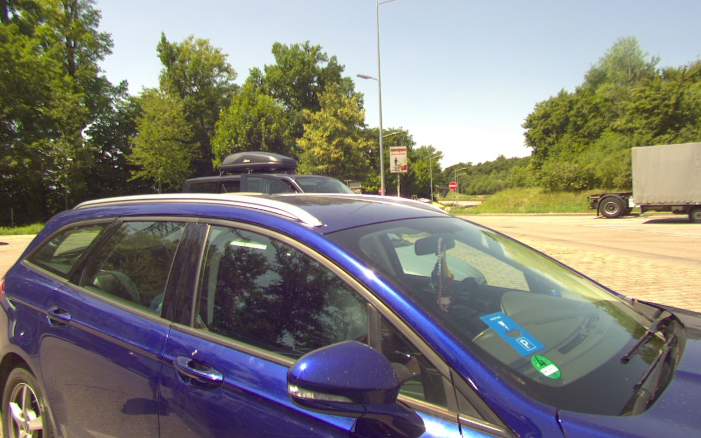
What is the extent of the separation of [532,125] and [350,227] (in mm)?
52250

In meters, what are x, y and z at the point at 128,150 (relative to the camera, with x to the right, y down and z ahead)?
(-17.35, -5.18, 36.14)

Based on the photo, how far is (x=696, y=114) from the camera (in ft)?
120

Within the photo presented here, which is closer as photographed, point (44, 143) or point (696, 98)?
point (44, 143)

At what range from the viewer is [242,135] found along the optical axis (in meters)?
33.7

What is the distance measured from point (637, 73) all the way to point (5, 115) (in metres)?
47.8

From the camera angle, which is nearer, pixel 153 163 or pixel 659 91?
pixel 153 163

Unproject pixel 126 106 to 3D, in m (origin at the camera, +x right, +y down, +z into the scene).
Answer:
(-22.27, -10.85, 45.75)

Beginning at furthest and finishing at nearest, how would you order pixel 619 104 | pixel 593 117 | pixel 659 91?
pixel 593 117 → pixel 619 104 → pixel 659 91

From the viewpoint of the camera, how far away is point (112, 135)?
40421mm

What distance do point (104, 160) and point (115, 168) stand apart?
1.38 meters

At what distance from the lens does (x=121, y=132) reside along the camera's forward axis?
36.1 m

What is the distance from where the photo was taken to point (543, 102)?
168ft

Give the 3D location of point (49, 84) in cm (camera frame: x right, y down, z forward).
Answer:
(-2010, -875, 3022)

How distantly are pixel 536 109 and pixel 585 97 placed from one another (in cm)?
456

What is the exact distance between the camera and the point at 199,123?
44.8 meters

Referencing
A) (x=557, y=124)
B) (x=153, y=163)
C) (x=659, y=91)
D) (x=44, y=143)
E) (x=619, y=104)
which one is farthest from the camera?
(x=557, y=124)

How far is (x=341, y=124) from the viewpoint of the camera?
79.1ft

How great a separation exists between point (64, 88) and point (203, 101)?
65.5ft

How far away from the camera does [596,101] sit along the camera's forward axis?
44.9 meters

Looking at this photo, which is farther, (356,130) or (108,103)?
(108,103)

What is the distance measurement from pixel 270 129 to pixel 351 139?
11.2 meters

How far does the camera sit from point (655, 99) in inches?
1512
